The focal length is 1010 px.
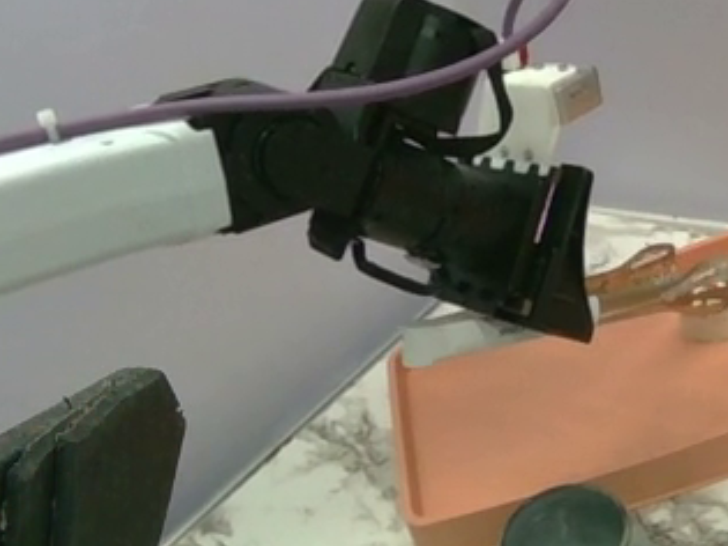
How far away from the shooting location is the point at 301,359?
96.8 cm

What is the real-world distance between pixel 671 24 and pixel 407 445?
411mm

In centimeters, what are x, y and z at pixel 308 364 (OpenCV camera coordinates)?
(-4.9, 8.7, 97.4)

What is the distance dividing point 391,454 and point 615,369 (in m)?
0.197

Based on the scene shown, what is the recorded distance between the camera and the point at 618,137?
0.948 meters

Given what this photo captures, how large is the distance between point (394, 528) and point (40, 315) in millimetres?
317

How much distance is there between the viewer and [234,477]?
2.942 feet

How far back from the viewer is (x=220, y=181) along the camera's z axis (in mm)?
463

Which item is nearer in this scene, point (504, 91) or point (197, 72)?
point (504, 91)

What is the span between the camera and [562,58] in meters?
0.940

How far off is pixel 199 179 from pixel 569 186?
0.223 m

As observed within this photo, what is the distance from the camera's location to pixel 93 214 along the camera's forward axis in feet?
1.450

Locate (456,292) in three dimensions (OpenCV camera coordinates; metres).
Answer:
(0.055, 0.011, 0.578)

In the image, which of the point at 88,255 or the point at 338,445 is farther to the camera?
the point at 338,445

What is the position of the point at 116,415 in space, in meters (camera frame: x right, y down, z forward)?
(-0.031, 0.018, 0.132)

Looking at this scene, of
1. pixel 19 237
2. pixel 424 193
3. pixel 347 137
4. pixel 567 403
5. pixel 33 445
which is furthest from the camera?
pixel 567 403

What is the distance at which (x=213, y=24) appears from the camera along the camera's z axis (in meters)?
0.857

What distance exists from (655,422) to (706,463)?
6.2cm

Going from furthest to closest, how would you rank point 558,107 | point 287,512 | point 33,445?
point 287,512, point 558,107, point 33,445

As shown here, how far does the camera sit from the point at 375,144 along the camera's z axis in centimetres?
49.6

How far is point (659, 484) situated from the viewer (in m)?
0.669

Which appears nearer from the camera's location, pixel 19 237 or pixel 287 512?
pixel 19 237
